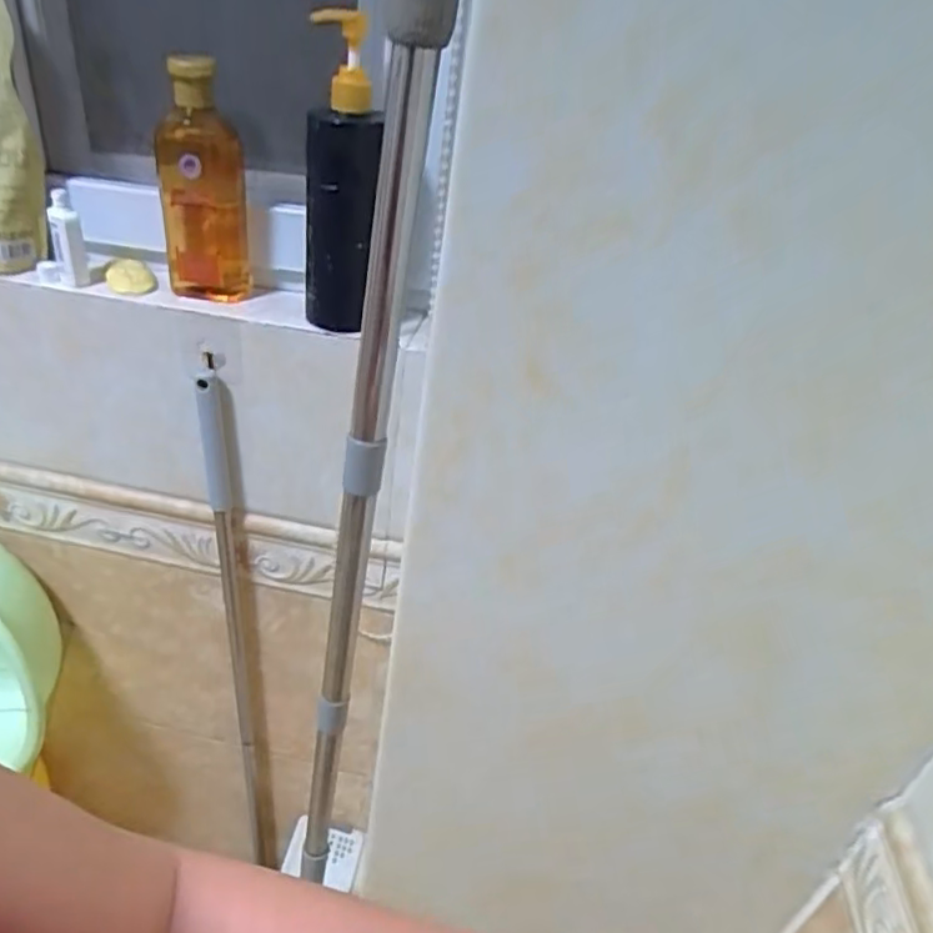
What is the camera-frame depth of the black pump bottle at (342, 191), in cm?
56.7
